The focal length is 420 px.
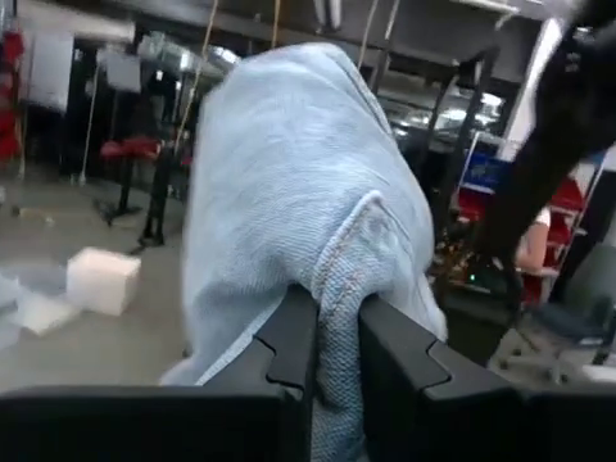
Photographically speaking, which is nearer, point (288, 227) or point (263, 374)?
point (263, 374)

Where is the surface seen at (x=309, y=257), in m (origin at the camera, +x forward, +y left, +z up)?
(0.092, 0.000, -0.006)

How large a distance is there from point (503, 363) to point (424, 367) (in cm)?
370.2

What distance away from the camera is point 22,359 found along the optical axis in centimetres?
196.9

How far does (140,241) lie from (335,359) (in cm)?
389.7

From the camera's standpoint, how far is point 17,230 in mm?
3277

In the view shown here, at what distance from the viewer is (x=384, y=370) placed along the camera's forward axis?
69mm

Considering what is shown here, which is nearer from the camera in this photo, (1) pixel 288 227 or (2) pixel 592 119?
(1) pixel 288 227

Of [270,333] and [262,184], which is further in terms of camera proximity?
[262,184]

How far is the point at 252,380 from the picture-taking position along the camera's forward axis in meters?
0.060

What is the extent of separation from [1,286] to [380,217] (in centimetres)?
260.3

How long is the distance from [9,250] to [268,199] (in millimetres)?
3569

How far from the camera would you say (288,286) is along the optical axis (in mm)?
97

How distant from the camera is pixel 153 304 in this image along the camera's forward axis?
2784 mm

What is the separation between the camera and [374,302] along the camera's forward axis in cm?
9.1

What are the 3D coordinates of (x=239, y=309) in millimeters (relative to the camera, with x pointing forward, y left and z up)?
(105, 18, -20)

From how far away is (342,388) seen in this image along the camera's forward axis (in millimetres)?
84

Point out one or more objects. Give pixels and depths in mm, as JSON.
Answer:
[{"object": "light blue jeans", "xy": [298, 204], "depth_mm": 101}]
